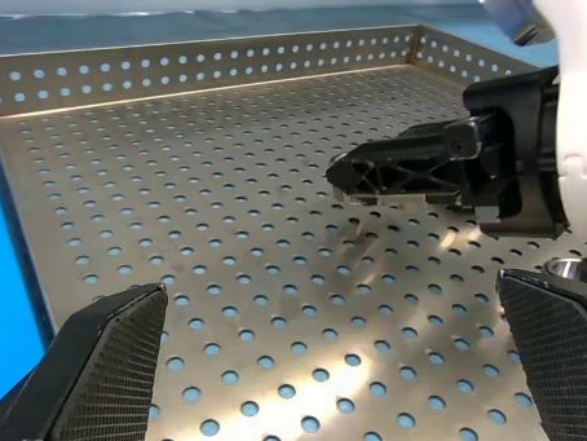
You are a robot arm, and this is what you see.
> I'm trying to figure out if the point at 261,82 or the point at 91,123 is closer to the camera. Which?
The point at 91,123.
> Estimate how far from the lens the point at 225,431 is. Answer in inches.
About 6.7 in.
> What's the distance between the point at 457,228 and the point at 225,431 in inches?
I get 6.9 in.
> the depth at the point at 128,247 in inches?
The camera is 9.4 in from the point at 128,247.
> Which of these two is further from the camera: the point at 455,428, the point at 457,228?
Farther: the point at 457,228
